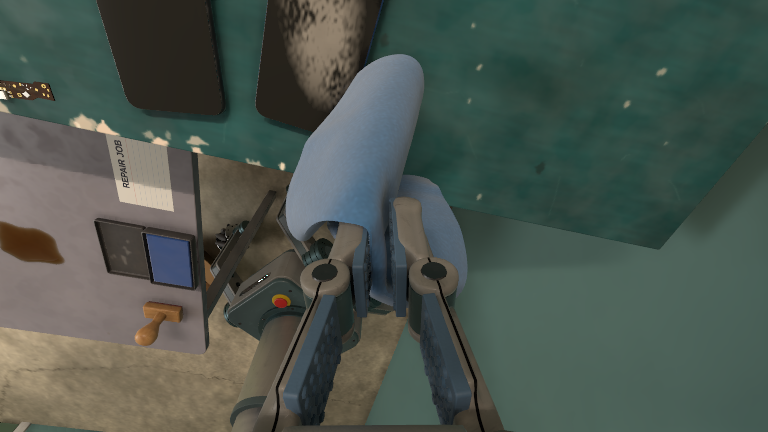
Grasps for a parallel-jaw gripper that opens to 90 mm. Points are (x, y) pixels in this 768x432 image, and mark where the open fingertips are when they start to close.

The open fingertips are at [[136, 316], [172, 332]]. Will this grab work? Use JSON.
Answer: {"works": true}

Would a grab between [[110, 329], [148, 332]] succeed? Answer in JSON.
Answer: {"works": false, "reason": "finger_hits_object"}

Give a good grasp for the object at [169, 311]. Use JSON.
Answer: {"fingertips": [[133, 323], [172, 331]]}

